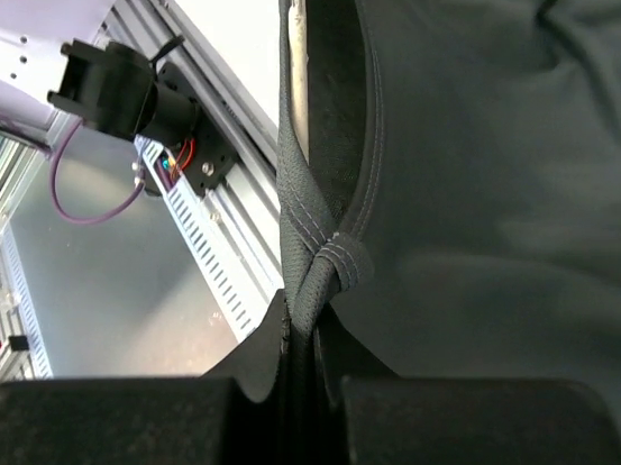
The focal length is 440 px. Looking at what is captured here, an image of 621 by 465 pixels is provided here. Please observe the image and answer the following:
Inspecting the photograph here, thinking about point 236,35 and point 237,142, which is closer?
point 237,142

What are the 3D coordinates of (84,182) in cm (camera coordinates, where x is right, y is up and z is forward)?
(-34.2, 7.6, 66.1)

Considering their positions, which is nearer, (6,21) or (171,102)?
(171,102)

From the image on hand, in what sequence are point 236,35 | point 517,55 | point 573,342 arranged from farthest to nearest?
point 236,35 > point 517,55 > point 573,342

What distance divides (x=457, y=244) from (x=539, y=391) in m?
0.300

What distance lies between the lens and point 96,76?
40.7cm

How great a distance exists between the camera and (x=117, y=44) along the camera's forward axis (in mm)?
418

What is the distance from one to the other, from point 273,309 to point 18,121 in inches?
31.22

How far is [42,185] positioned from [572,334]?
0.791m

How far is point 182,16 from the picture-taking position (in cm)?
58.4

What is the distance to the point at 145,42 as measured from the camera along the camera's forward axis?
0.619 m

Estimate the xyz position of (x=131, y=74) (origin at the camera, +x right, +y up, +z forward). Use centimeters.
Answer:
(-17.1, 15.1, 42.0)

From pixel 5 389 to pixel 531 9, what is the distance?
41.2 centimetres

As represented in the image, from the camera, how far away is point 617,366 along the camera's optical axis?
272 millimetres

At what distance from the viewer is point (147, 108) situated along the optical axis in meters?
0.458

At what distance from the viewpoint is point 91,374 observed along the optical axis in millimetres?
581

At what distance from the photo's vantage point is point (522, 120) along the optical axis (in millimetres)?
340

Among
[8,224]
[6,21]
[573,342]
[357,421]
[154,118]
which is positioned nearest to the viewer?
[357,421]

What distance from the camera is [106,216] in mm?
623

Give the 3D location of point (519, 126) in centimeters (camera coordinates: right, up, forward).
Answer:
(16.1, 8.2, 34.0)

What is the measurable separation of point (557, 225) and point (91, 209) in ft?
1.955

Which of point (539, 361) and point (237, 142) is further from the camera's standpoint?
point (237, 142)

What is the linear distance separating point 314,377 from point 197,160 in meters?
0.464
